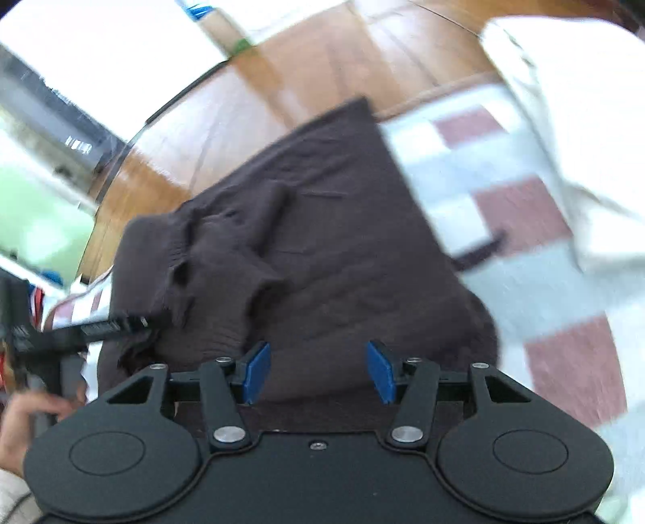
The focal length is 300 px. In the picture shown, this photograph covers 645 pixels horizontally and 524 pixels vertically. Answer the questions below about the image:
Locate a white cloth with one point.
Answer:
[564, 113]

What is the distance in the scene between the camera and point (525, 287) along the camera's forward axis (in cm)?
18.6

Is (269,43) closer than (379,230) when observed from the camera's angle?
No

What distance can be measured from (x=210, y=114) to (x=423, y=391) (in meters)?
0.936

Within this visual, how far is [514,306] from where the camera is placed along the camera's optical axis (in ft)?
0.611

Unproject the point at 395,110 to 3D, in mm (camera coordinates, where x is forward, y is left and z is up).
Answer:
(343, -107, 225)

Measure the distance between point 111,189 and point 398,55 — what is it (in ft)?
4.522

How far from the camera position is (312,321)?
0.254 metres

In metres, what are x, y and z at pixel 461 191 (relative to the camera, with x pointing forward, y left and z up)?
(0.247, -0.136, 0.083)

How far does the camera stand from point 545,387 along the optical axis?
15.1cm

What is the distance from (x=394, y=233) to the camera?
25.3 cm

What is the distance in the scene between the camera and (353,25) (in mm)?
598

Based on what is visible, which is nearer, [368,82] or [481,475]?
[481,475]

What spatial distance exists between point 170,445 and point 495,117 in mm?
378

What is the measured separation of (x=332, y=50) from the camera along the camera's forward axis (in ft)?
1.831

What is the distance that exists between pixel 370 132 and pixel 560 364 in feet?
1.059

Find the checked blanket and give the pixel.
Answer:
(504, 210)

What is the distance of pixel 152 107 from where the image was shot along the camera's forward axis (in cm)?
141.8

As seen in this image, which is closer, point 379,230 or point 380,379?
point 380,379
